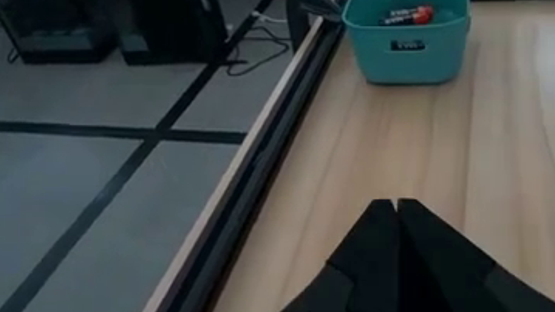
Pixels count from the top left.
Prompt: Give the depth of the spot at pixel (x=336, y=295) relative to the camera. Give it in cm. Round it. Write numbers in words.
Response: Six centimetres

Prompt: Does the spot at pixel (x=524, y=111) appear closer to the camera than the spot at pixel (x=144, y=11) in this picture?
Response: Yes

Prompt: Can you tell how far the spot at pixel (x=8, y=51) is from the camera in cm? Round it. Write numbers in words.
Response: Two hundred ninety-nine centimetres

Prompt: I want to know how far the spot at pixel (x=262, y=19) is from the camera. Give it in cm. Round it. Write numbers in words.
Response: Two hundred sixty-six centimetres

Prompt: Next: the spot at pixel (x=53, y=209) or the spot at pixel (x=42, y=130), which is closer to the camera?
Response: The spot at pixel (x=53, y=209)

